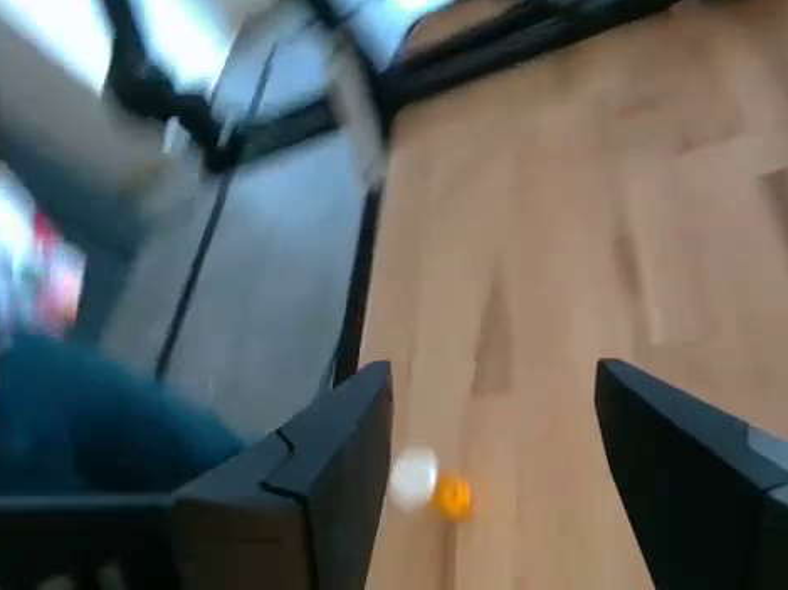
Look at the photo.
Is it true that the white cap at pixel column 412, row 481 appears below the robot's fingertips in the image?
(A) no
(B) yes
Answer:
B
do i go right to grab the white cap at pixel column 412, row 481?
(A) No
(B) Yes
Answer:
A
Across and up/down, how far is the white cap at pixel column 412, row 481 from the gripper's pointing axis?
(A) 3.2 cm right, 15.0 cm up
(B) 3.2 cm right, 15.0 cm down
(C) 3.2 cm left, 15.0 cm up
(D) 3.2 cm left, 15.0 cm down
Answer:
D
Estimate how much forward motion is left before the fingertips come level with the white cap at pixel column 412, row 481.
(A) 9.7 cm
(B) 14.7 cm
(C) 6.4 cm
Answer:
B
